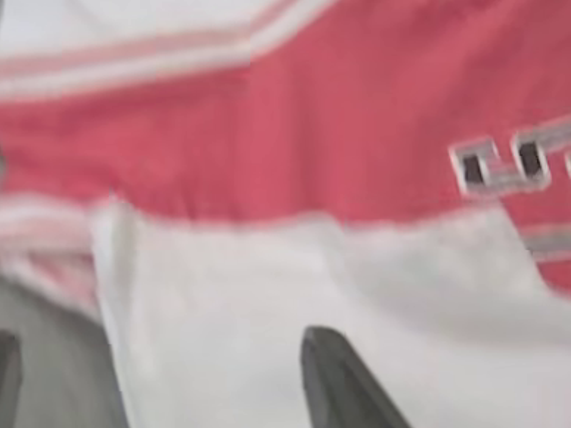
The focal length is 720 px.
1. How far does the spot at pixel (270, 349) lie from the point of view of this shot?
Around 17.9 centimeters.
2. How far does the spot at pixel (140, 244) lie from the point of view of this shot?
Around 19.4 centimeters.
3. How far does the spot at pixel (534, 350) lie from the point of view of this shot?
Around 20.1 centimeters.
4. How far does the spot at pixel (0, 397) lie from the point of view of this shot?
Around 8.4 centimeters.
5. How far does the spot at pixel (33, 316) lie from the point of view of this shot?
Around 17.4 centimeters.
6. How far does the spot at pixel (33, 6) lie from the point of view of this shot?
Around 26.7 centimeters.
